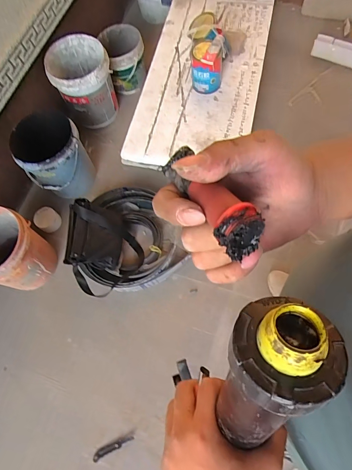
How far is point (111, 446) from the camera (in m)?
1.245
